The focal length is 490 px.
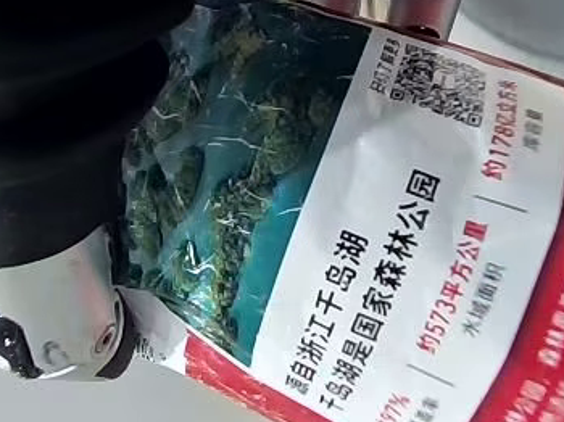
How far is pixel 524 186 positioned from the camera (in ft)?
0.235

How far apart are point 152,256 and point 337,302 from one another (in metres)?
0.031

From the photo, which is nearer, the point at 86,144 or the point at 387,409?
the point at 86,144

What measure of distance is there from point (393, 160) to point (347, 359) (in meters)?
0.030

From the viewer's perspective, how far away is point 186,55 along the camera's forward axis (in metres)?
0.080

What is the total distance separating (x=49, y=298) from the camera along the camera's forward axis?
2.83 inches

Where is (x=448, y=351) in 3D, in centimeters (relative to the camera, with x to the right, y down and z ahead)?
(2.3, 1.9, 7.2)

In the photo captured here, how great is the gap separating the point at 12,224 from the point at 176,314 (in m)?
0.032

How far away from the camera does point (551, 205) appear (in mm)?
71

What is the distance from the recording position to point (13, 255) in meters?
0.064

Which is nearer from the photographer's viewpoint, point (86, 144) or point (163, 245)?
point (86, 144)

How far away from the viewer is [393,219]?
7.2cm

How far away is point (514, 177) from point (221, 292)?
0.154 ft

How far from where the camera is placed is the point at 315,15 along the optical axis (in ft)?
0.268

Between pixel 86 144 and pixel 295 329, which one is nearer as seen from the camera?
pixel 86 144

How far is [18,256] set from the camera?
0.211 ft

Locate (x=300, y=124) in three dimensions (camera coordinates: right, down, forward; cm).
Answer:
(0.3, -1.4, 7.5)

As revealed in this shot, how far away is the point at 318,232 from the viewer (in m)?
0.073

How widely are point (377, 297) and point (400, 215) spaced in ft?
0.040

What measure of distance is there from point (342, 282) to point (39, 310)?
1.78 inches

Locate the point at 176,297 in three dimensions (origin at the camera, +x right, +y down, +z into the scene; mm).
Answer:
(-17, 14, 80)
